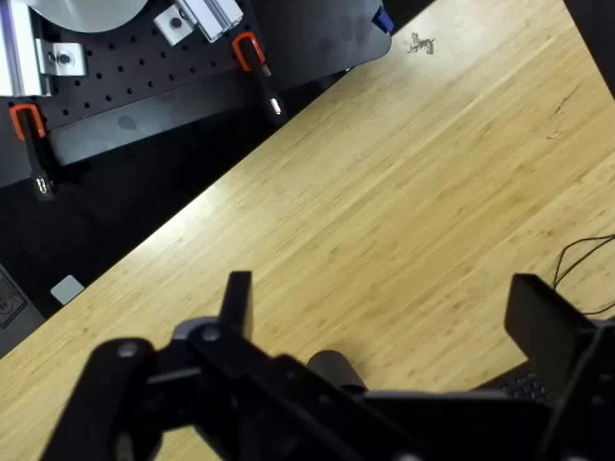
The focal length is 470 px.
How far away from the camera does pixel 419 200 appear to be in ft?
2.32

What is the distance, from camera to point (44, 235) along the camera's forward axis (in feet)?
4.38

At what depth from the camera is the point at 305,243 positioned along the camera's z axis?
2.285ft

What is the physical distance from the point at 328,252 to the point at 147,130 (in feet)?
1.01

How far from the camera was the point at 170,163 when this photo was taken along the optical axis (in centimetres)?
135.0

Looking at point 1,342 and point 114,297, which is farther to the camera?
point 1,342

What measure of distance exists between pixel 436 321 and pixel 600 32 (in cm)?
129.4

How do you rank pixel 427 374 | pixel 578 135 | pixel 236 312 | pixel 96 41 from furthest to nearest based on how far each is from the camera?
1. pixel 427 374
2. pixel 578 135
3. pixel 96 41
4. pixel 236 312

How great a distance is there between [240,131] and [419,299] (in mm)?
820

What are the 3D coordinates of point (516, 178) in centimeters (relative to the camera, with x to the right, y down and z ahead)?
(31.5, -7.8, 72.2)

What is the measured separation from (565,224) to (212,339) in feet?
2.55

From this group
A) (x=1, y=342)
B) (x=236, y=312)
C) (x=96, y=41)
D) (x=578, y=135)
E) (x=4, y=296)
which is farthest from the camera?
(x=4, y=296)

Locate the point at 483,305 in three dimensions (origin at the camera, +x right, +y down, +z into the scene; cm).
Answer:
(28.6, 12.2, 77.3)

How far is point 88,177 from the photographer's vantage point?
4.320 feet

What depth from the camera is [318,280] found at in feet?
2.35

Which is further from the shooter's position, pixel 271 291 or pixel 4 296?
pixel 4 296

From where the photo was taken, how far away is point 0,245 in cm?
131.7

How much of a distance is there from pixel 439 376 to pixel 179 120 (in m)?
0.58

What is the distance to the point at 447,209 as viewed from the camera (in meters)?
0.72

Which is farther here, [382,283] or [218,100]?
[382,283]

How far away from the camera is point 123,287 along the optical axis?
2.186 feet

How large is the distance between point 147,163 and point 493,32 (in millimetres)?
992

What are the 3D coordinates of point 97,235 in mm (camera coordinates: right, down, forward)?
(-619, 14, 1367)
